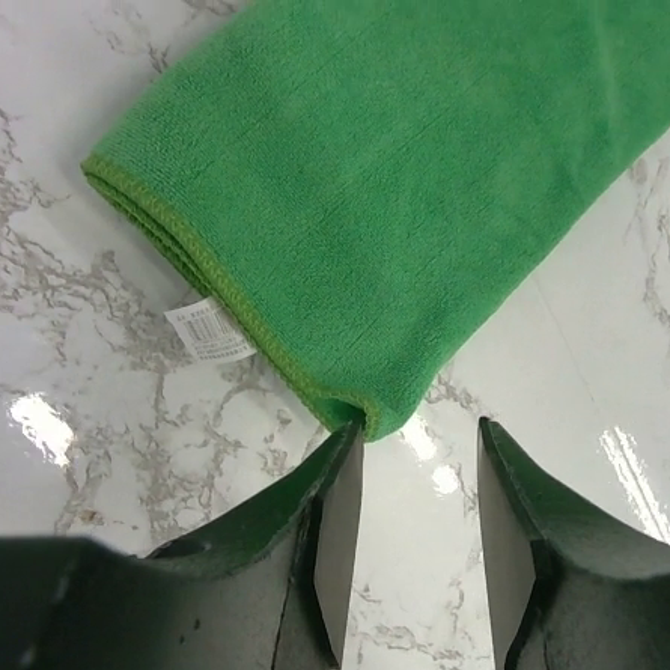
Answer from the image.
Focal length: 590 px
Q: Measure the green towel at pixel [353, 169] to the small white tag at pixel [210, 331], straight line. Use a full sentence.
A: The 3D distance between the green towel at pixel [353, 169] and the small white tag at pixel [210, 331] comes to 7.6 cm.
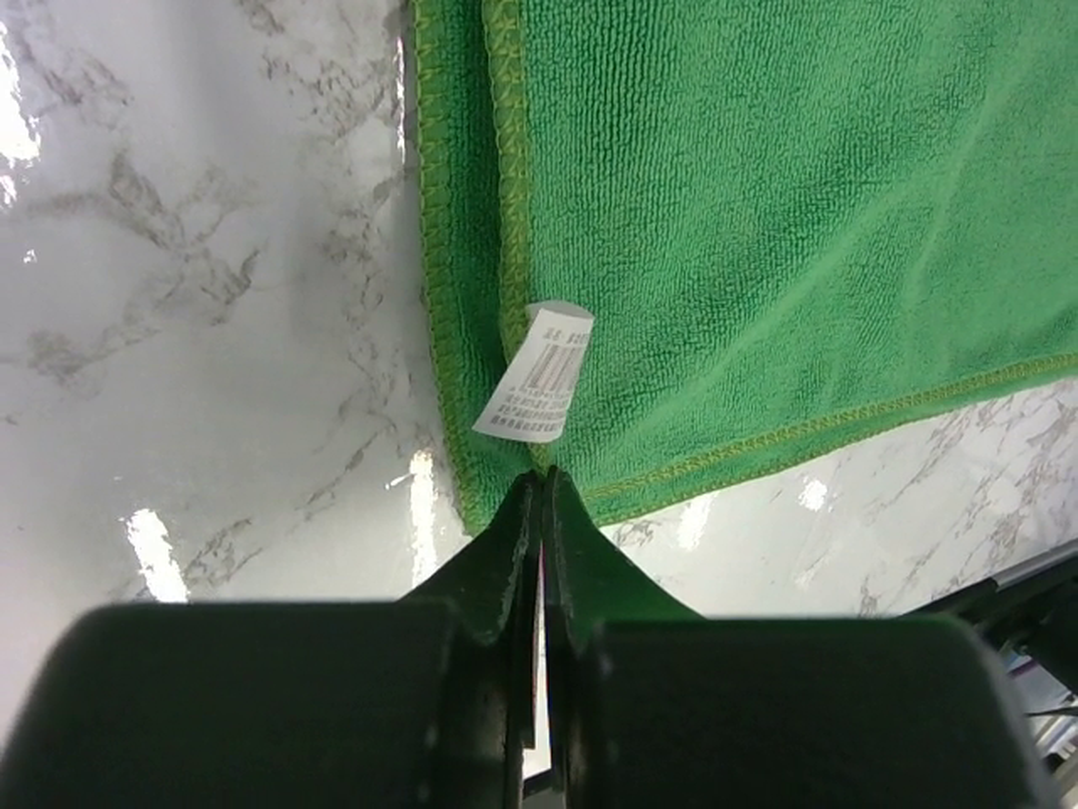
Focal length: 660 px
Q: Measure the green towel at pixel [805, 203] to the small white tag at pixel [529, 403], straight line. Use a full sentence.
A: The 3D distance between the green towel at pixel [805, 203] and the small white tag at pixel [529, 403] comes to 7.6 cm.
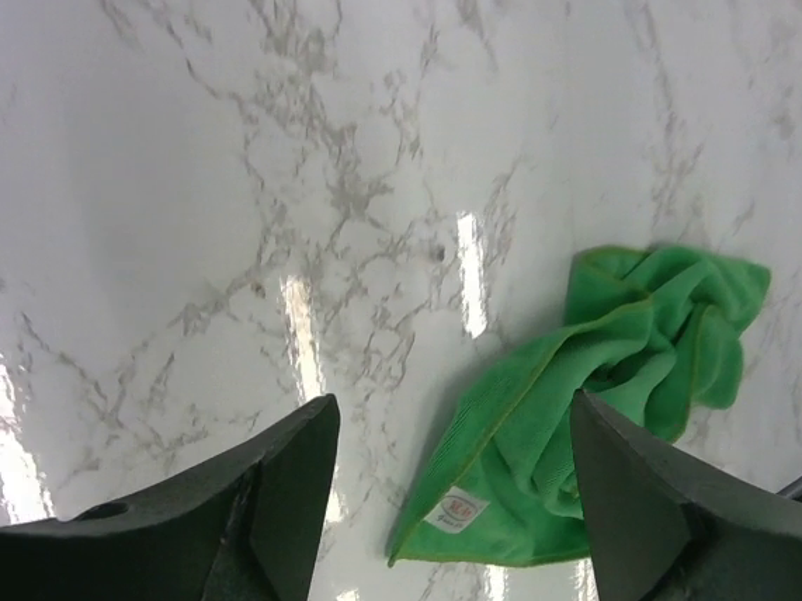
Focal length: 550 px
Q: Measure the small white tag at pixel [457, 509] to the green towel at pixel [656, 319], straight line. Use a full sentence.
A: The 3D distance between the small white tag at pixel [457, 509] and the green towel at pixel [656, 319] comes to 19.0 cm.
